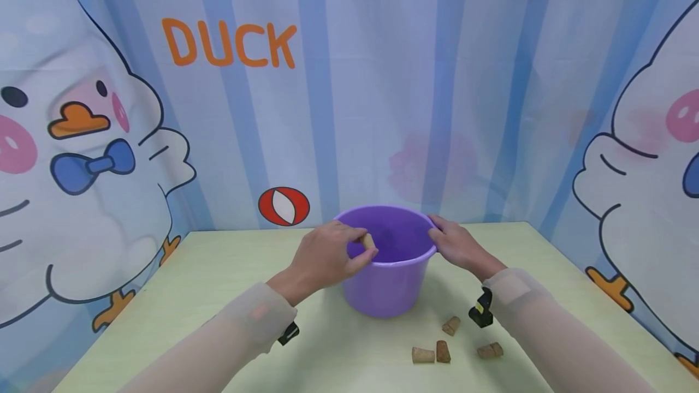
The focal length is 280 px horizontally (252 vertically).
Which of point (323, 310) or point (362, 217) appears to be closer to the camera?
point (323, 310)

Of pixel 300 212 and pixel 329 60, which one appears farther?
pixel 300 212

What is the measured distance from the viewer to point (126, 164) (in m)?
0.543

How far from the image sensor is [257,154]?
710 mm

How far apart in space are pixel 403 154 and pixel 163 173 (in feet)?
1.988

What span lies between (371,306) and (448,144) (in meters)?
0.453

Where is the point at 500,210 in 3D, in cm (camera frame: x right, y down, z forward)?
(43.8, 4.5, 82.3)

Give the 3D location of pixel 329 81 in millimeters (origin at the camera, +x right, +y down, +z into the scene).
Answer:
(-47, -283, 627)

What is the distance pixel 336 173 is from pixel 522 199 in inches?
20.82

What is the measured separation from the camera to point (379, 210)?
64.9cm

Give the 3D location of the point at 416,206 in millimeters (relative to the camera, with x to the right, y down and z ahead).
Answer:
(188, 30, 801)

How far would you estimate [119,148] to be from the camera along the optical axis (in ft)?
1.733

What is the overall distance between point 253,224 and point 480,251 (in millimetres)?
620

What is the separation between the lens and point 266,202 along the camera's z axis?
78.4 cm

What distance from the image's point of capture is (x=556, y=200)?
71.7 cm

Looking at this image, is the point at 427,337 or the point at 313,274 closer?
the point at 313,274

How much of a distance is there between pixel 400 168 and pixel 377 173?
61mm

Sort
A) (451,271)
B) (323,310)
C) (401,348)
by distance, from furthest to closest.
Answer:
(451,271) → (323,310) → (401,348)

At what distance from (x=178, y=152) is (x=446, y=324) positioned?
732 millimetres

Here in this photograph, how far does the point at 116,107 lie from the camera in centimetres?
52.9

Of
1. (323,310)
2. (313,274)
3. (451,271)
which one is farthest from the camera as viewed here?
(451,271)

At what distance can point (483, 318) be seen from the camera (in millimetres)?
414

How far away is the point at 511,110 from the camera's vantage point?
67.3cm
